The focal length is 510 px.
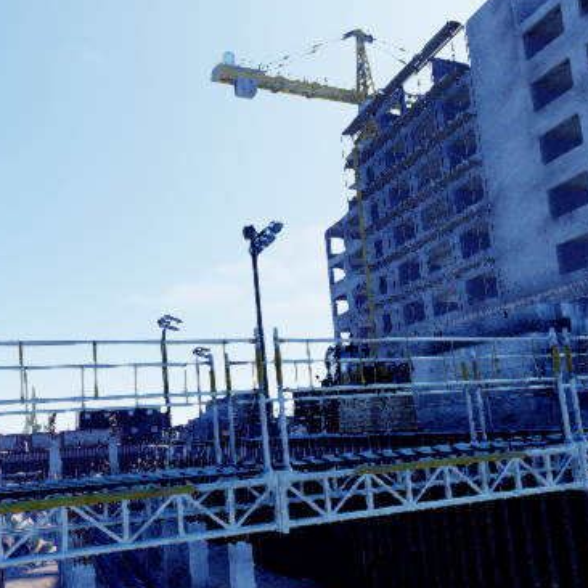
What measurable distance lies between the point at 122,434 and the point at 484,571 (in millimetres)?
60595

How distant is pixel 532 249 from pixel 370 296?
16.2 m

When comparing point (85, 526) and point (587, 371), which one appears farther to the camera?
point (587, 371)

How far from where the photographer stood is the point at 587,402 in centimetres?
1176

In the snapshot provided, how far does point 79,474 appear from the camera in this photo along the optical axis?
60.9 m

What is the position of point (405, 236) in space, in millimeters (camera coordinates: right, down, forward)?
(10854, -5266, 56368)

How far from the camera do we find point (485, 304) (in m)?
44.5

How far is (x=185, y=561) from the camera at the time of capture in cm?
2657

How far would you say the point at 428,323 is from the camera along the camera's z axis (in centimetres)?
5000

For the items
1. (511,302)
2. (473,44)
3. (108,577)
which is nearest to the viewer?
(108,577)

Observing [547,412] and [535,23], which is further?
[535,23]

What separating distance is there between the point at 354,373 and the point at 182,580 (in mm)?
14244

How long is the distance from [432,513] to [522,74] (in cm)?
3836

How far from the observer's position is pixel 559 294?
1529 inches

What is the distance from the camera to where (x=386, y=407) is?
18039mm

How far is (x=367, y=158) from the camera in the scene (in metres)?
57.0

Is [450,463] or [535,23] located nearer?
[450,463]

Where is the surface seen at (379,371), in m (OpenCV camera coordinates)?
(3.58, 3.51, 22.81)

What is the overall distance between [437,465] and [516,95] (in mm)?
43818

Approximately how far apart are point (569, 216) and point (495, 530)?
31.5m

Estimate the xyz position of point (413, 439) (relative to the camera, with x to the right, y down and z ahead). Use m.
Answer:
(3.40, 4.31, 15.21)

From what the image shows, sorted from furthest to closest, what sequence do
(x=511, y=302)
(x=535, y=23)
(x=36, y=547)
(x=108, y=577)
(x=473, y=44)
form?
(x=473, y=44)
(x=535, y=23)
(x=511, y=302)
(x=36, y=547)
(x=108, y=577)

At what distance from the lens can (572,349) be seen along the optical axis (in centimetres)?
1389
